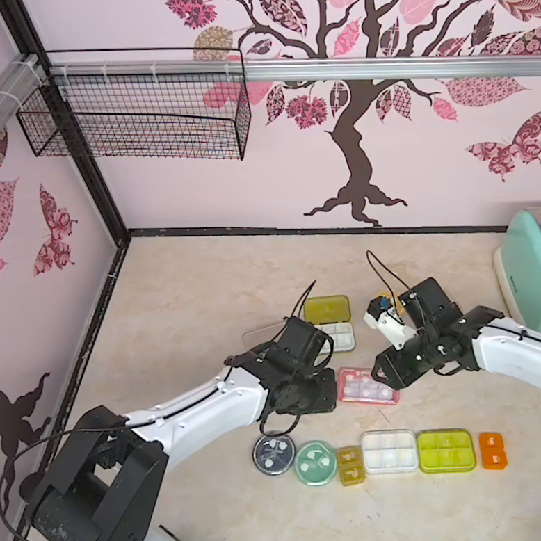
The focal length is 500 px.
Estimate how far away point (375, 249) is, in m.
1.198
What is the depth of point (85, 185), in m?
1.114
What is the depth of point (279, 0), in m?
0.869
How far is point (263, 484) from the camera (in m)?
0.853
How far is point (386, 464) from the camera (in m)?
0.864
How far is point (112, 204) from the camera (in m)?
1.185
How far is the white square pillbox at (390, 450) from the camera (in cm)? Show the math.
Actual size ≈ 9.6 cm
Edge pixels: (363, 450), (418, 450)
Apparent size = 418 − 363 = 55 px
Distance from the camera = focal length × actual size / apparent size = 500 × 9.6 / 55 = 87.3 cm
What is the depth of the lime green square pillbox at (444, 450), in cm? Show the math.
Actual size ≈ 10.2 cm
Edge pixels: (415, 450), (473, 450)
Apparent size = 473 − 415 = 58 px
Distance from the camera = focal length × actual size / apparent size = 500 × 10.2 / 58 = 87.9 cm
